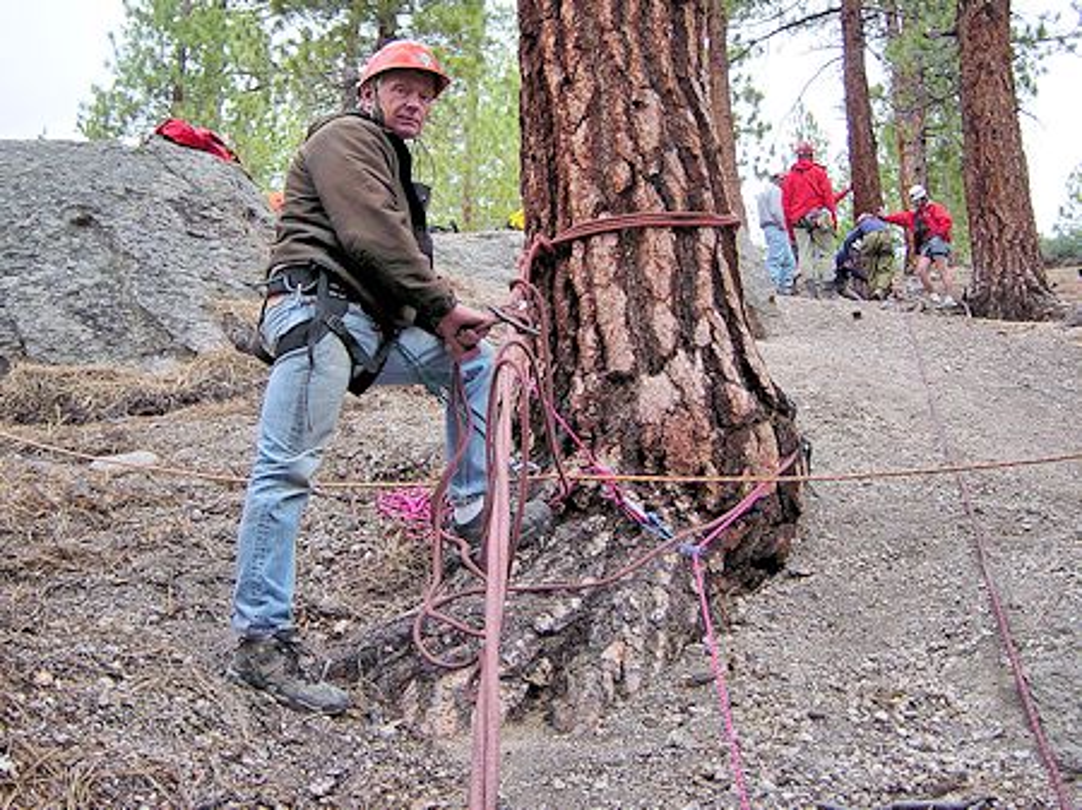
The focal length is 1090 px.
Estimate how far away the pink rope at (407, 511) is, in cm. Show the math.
Edge pixels: (375, 504), (432, 504)
True size: about 19.1 cm
Apparent size = 432 - 375 = 57 px
Distance = focal length * true size / apparent size = 1090 * 19.1 / 57 = 365.2 cm
